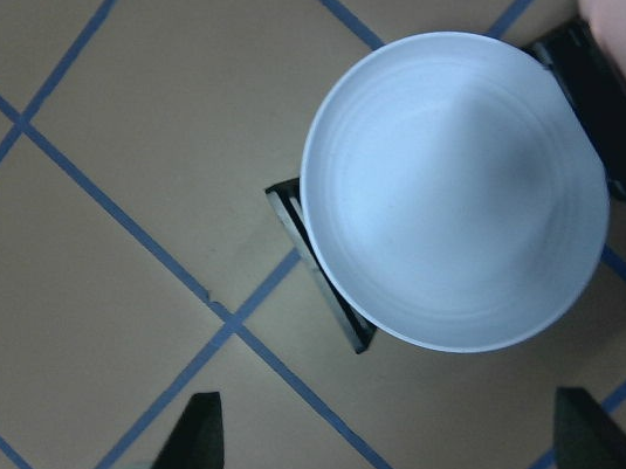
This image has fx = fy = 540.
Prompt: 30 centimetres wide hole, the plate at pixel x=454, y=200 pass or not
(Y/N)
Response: Y

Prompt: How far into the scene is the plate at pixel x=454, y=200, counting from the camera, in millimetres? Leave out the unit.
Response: 381

